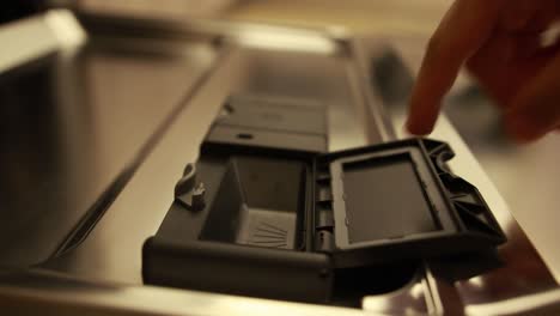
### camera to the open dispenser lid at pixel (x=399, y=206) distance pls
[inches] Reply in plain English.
The open dispenser lid at pixel (x=399, y=206) lies at roughly 14.0 in from the camera.

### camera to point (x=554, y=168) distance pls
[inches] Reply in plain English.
Point (x=554, y=168) lies at roughly 18.1 in from the camera.

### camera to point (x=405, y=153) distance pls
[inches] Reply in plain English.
Point (x=405, y=153) lies at roughly 15.5 in from the camera.

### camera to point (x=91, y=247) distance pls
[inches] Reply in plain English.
Point (x=91, y=247) lies at roughly 14.0 in from the camera.

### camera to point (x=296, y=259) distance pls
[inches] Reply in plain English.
Point (x=296, y=259) lies at roughly 12.7 in from the camera.

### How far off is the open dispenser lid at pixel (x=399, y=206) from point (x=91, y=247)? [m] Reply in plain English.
Between point (x=91, y=247) and the open dispenser lid at pixel (x=399, y=206), the distance is 0.133 m.

